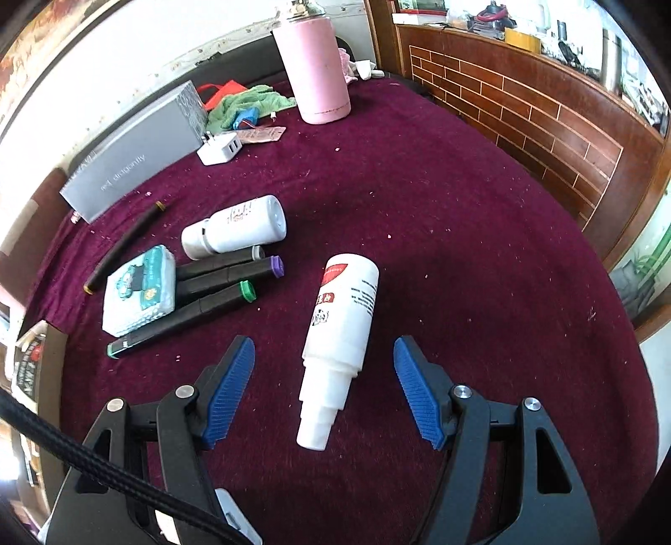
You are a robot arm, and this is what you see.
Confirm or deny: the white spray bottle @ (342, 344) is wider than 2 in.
no
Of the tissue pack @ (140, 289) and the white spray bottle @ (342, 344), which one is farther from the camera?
the tissue pack
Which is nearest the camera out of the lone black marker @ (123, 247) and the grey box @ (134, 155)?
the lone black marker
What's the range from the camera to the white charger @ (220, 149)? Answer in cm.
26.4 cm
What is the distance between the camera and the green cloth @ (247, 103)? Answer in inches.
13.9 in
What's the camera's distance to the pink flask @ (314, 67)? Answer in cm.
21.8 cm
